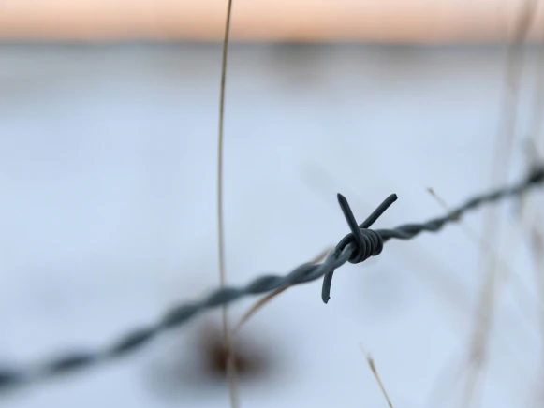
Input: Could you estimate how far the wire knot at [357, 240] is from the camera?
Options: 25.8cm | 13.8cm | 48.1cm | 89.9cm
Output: 25.8cm
